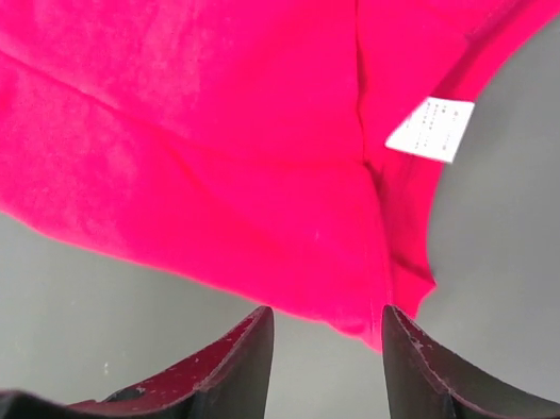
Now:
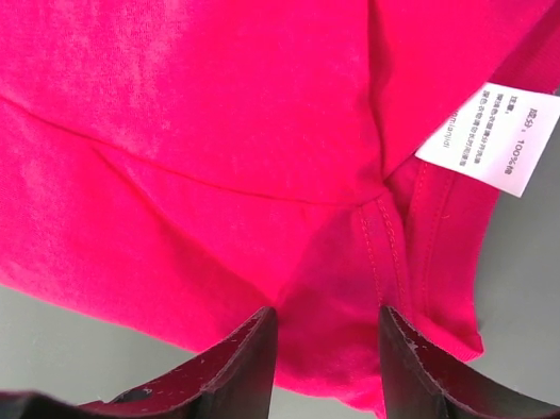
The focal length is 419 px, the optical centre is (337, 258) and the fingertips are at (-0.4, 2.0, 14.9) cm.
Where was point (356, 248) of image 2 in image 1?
[346, 209]
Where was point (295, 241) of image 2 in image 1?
[303, 203]
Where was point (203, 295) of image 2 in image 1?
[232, 244]
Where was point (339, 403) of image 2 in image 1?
[331, 329]
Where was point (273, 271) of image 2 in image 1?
[285, 224]
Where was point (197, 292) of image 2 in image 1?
[228, 243]
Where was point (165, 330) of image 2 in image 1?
[203, 273]
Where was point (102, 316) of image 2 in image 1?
[154, 264]
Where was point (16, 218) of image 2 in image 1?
[97, 187]
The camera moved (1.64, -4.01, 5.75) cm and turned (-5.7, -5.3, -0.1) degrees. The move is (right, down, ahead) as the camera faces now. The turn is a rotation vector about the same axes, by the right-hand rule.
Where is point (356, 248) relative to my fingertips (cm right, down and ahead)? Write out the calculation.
In image 1: (346, 209)
Lens distortion: small
With the camera's turn undone = (346, 209) rotated by (5.7, 5.3, 0.1) degrees = (386, 166)
Parallax in y = 166 - 248 = -82 px
Pixels from centre = 166 - 258 = -92 px
Depth = (focal length · move down - pixels from centre · move ahead) / parallax = (419 · (-4.01) - (-92) · 5.75) / (-82) = (-1680.19 - (-529)) / (-82) = -1151.19 / (-82) = 14.0 cm
Right of the camera = (x - centre x) · depth / focal length = (356 - 337) · 14.0 / 419 = 0.6 cm
Down from the camera = (y - centre y) · depth / focal length = (248 - 258) · 14.0 / 419 = -0.3 cm
Offset = (right, down, depth) - fingertips = (0.6, -0.3, 14.0) - (-0.4, 2.0, 14.9) = (1.0, -2.3, -0.9) cm
Would closing now pinch that exact spot? no
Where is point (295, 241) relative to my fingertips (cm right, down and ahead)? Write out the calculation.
In image 1: (303, 203)
Lens distortion: small
With the camera's turn undone = (303, 203) rotated by (5.7, 5.3, 0.1) degrees = (342, 160)
Parallax in y = 160 - 241 = -81 px
Pixels from centre = 160 - 258 = -98 px
Depth = (focal length · move down - pixels from centre · move ahead) / parallax = (419 · (-4.01) - (-98) · 5.75) / (-81) = (-1680.19 - (-563.5)) / (-81) = -1116.69 / (-81) = 13.8 cm
Right of the camera = (x - centre x) · depth / focal length = (295 - 337) · 13.8 / 419 = -1.4 cm
Down from the camera = (y - centre y) · depth / focal length = (241 - 258) · 13.8 / 419 = -0.6 cm
Offset = (right, down, depth) - fingertips = (-1.4, -0.6, 13.8) - (-0.4, 2.0, 14.9) = (-1.0, -2.6, -1.1) cm
Would closing now pinch that exact spot? no
